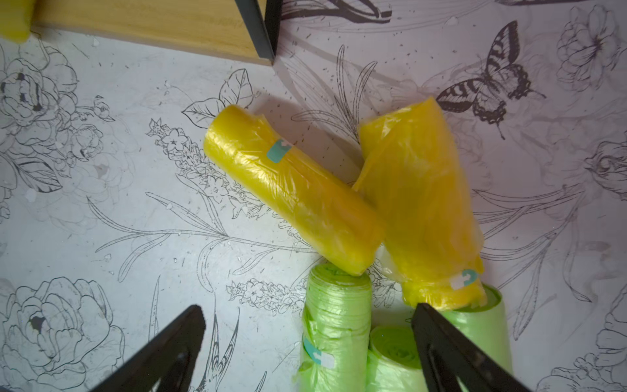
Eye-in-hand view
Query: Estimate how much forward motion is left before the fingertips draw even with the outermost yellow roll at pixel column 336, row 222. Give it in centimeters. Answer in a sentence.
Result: The gripper's remaining advance to be level with the outermost yellow roll at pixel column 336, row 222 is 6.1 centimeters.
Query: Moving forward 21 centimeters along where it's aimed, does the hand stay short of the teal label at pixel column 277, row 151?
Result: no
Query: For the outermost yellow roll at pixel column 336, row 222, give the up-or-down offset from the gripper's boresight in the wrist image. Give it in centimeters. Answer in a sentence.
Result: On the wrist cam picture, the outermost yellow roll at pixel column 336, row 222 is away from where the fingers aim, vertically, by 0.5 centimeters up.
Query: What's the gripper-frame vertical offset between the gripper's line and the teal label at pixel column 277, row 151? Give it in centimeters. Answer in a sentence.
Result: For the arm to point straight at the teal label at pixel column 277, row 151, its up/down shift in the gripper's own frame is 4.4 centimeters up.
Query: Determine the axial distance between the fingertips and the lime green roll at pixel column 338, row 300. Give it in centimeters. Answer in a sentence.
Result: Looking down the gripper's axis, the fingertips are behind the lime green roll at pixel column 338, row 300 by 4.6 centimeters.
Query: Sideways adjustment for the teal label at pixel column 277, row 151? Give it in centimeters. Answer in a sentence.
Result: The TCP must translate sideways to align with the teal label at pixel column 277, row 151, by 2.2 centimeters to the left.
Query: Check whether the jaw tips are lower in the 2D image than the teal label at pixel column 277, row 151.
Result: Yes.
